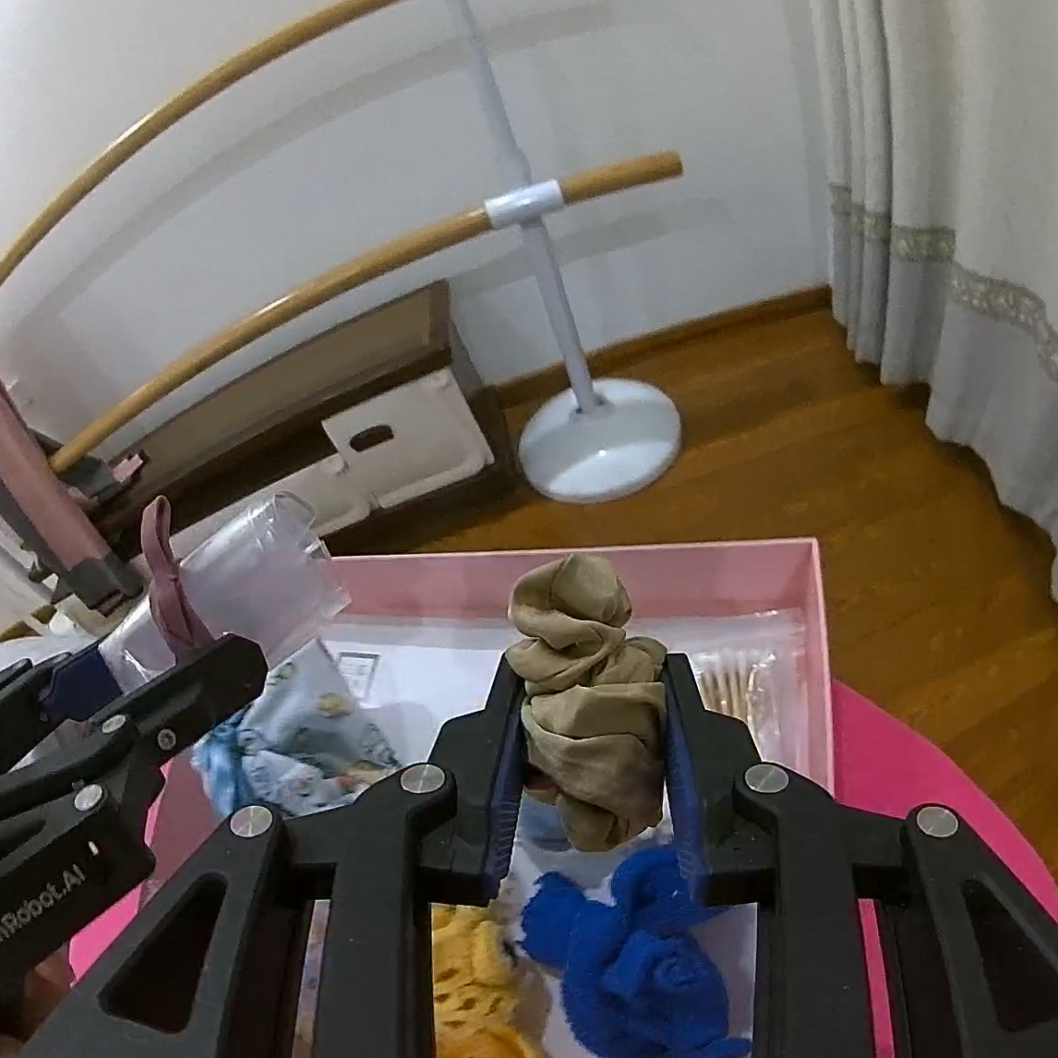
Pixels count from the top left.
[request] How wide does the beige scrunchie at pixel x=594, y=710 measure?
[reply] 2.6cm
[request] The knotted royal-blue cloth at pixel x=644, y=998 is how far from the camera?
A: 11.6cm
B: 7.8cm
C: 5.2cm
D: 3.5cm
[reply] A
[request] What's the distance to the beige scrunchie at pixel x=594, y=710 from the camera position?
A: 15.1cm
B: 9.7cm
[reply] B
